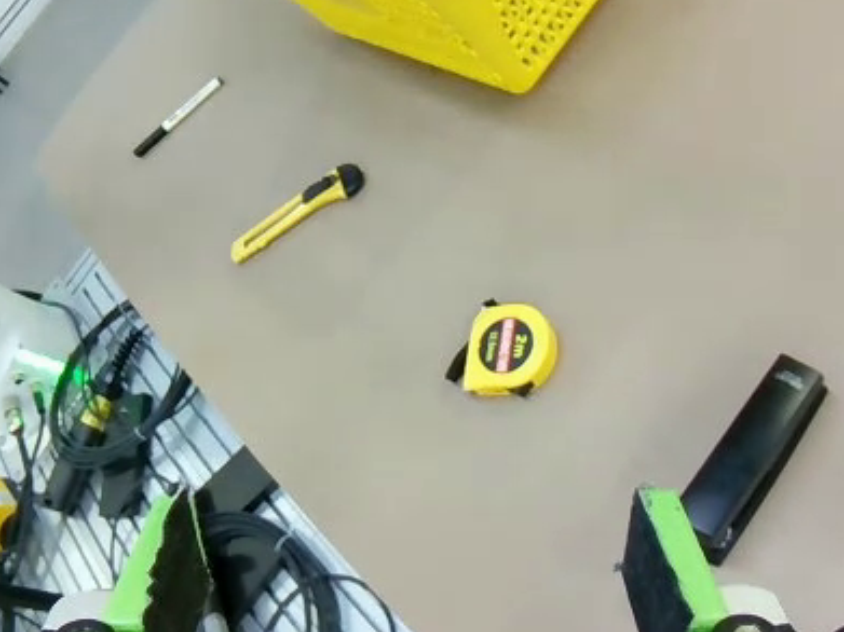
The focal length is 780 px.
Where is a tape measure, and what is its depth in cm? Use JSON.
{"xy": [512, 352], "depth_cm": 49.7}
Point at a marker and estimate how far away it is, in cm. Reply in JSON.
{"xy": [210, 89], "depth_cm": 87.0}
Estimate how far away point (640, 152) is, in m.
0.54
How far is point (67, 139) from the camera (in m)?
1.03
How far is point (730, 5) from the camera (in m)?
0.55
